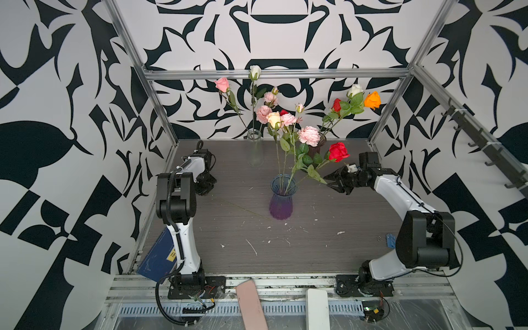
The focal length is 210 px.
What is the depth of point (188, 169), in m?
0.640
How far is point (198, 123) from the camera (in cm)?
119.7
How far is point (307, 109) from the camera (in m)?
1.144
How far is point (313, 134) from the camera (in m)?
0.692
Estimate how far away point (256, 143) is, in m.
1.038
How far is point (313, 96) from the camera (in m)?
1.087
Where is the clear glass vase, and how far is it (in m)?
(255, 145), 1.047 m
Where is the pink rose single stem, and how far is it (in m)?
(230, 97), 0.891 m
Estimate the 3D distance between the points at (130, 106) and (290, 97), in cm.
73.8
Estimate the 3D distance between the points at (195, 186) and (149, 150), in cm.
33.7
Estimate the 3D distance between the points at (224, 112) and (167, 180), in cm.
65.7
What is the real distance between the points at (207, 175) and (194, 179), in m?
0.182
